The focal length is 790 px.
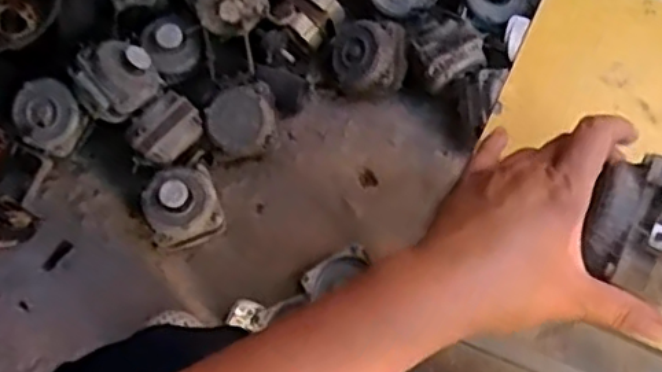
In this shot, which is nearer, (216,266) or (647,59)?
(647,59)

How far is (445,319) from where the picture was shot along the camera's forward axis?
1.242ft

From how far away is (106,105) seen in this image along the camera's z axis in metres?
0.898

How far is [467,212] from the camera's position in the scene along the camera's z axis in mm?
401

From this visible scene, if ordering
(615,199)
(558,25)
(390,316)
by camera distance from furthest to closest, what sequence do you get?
(558,25)
(615,199)
(390,316)

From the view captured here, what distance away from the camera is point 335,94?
3.324 ft

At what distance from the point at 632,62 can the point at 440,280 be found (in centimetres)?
25.2

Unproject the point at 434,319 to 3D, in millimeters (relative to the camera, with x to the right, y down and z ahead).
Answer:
(50, 64, 377)

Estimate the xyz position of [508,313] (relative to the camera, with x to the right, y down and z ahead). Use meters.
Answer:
(0.089, 0.064, 0.391)

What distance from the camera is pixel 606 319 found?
408 millimetres

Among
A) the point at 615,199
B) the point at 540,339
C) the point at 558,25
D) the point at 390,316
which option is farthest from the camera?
the point at 540,339

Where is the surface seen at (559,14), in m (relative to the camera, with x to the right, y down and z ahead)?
(0.156, -0.117, 0.530)

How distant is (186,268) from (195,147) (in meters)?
0.148

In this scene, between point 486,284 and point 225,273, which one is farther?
point 225,273

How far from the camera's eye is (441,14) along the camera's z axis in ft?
3.350

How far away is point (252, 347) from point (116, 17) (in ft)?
2.252

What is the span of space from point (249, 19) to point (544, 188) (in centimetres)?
62.2

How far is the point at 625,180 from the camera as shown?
0.425 meters

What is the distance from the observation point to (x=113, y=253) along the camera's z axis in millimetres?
946

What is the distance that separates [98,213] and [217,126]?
177 millimetres

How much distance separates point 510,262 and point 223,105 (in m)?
0.591

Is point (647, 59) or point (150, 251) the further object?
point (150, 251)

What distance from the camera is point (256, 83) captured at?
926mm
